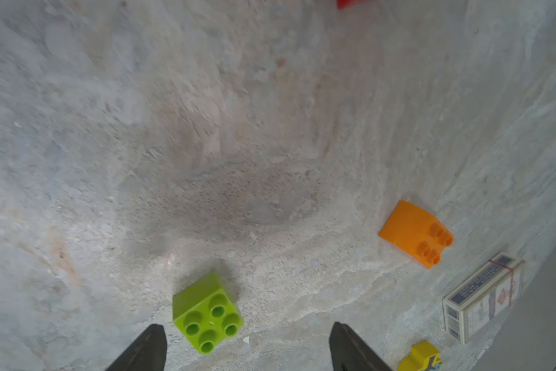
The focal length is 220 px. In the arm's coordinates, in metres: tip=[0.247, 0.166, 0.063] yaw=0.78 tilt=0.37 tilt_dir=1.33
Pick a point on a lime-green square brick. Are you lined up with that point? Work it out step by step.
Lime-green square brick: at (207, 316)
Going straight down, the gripper lands at: (222, 267)
Offset right in the image: about -0.013 m
Offset up in the image: about -0.016 m
Image right, in the arm's axes = (cos(yaw), sin(yaw)) = (cos(0.78), sin(0.78)) = (0.711, 0.703)
Image up, in the arm's axes = (-sin(yaw), cos(yaw)) = (-0.703, 0.711)
Move = offset right * image right + offset up * image up = -0.013 * (0.711, 0.703) + (-0.016) * (-0.703, 0.711) = (0.002, -0.021) m
Goal = tip + move = (0.247, 0.166) + (0.002, -0.021) = (0.249, 0.145) m
Distance to move = sqrt(0.002^2 + (-0.021)^2) = 0.021 m
Lined up (within 0.02 m)? 0.021 >= 0.02, so no
